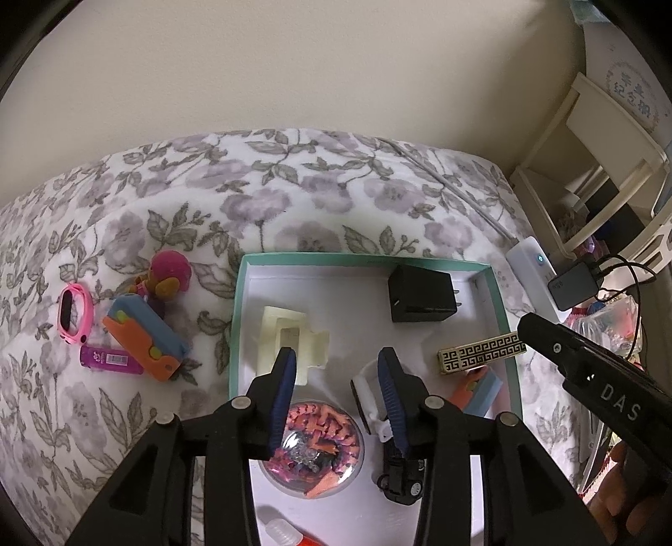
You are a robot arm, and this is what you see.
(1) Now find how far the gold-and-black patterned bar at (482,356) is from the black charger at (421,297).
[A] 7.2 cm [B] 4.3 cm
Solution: A
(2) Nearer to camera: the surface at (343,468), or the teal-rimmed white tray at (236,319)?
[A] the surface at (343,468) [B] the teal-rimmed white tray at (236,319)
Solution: A
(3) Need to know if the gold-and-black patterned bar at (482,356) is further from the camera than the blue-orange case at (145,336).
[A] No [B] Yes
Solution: B
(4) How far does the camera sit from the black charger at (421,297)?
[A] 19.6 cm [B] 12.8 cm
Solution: A
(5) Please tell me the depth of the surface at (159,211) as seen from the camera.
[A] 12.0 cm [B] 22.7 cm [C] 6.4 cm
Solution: B
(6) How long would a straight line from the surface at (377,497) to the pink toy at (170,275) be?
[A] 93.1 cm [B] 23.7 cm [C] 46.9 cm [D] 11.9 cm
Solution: B
